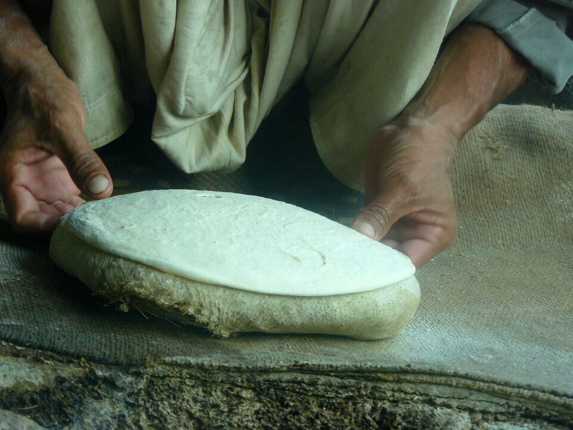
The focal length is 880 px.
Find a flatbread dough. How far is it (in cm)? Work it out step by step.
Location: (238, 264)
Opposite edges: (56, 235), (417, 294)
Size in pixels = sqrt((417 - 56)^2 + (294 - 235)^2) = 366 px
True size ≈ 31.0 cm
Distance = focal length * true size / size in pixels = 880 * 31.0 / 366 = 74.5 cm
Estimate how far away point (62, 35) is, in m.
0.947
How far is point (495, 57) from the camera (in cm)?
105.6
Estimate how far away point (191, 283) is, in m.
0.717
